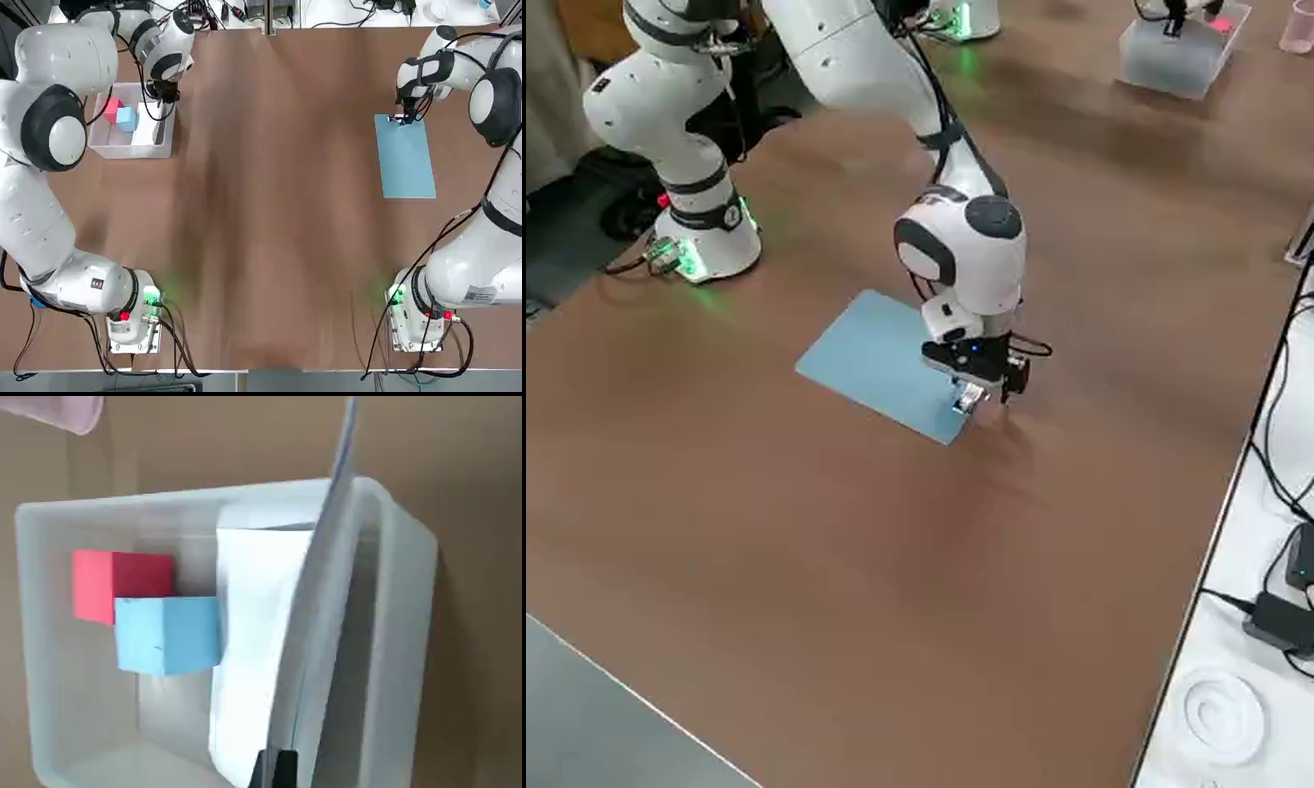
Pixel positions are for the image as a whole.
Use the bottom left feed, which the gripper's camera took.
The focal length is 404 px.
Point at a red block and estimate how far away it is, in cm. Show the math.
Location: (119, 583)
Opposite edges: (75, 587), (174, 587)
Span in the image = 174 - 75 = 99 px
Actual span ≈ 8.5 cm
Distance from the camera = focal length · actual span / span in the image = 404 · 8.5 / 99 = 34.7 cm
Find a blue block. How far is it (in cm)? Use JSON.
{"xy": [169, 635], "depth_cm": 30.2}
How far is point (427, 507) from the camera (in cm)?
24.2
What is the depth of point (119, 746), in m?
0.421
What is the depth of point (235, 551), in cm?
32.7
